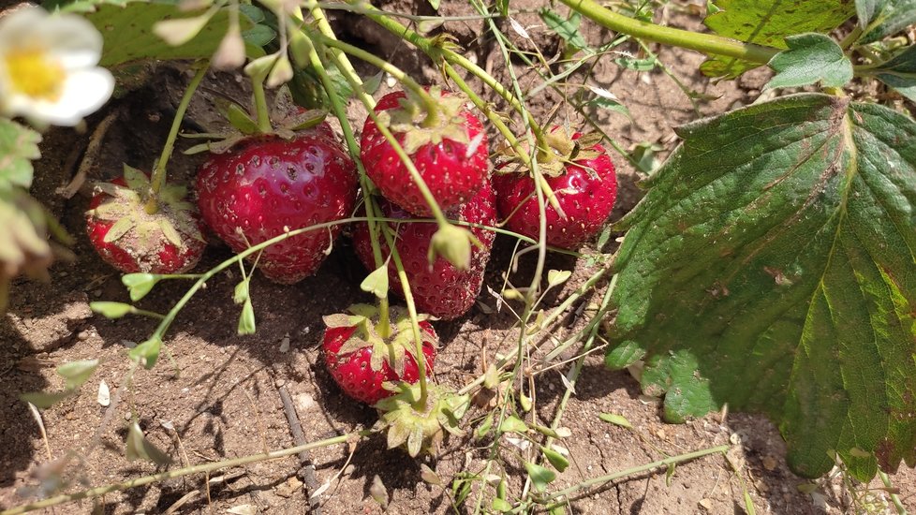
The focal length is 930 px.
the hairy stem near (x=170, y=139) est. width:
0.2 centimeters
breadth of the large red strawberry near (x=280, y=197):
3.7 centimeters
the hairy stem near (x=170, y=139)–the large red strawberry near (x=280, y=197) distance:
2.7 centimeters
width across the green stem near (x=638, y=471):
0.2 centimeters
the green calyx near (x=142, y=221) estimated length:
2.7 centimeters
